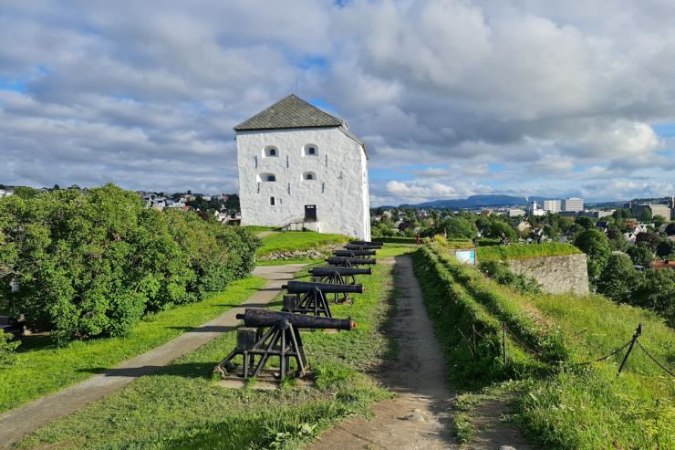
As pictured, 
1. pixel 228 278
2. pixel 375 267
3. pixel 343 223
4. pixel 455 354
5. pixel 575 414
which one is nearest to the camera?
pixel 575 414

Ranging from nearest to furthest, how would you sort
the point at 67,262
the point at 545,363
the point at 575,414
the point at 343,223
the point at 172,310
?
the point at 575,414
the point at 545,363
the point at 67,262
the point at 172,310
the point at 343,223

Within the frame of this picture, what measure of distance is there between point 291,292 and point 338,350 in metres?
2.96

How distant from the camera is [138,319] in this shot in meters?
10.6

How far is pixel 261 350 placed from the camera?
298 inches

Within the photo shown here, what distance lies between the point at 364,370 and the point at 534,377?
2694mm

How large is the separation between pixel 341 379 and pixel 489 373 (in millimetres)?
2219

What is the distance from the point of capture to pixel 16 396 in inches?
284

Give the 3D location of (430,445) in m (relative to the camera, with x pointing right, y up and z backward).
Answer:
(0.90, -2.16, -4.42)

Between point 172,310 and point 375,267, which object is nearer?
point 172,310

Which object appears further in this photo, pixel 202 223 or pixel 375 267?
pixel 375 267

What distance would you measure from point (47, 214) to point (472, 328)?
9.11 metres

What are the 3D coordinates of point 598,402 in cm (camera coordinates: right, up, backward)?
(282, -192, -488)

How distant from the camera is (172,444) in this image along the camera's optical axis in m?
5.11

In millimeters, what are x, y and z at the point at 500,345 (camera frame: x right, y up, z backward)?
(2623, -1940, -7289)

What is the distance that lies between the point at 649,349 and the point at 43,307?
44.2 feet

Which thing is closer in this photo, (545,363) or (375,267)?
(545,363)

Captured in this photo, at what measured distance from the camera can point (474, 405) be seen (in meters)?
5.46

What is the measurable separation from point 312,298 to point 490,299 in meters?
4.27

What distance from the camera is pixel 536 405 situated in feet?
15.9

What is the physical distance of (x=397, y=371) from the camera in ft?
25.0

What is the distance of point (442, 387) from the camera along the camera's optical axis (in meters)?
6.80

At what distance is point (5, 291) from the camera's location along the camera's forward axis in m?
9.37
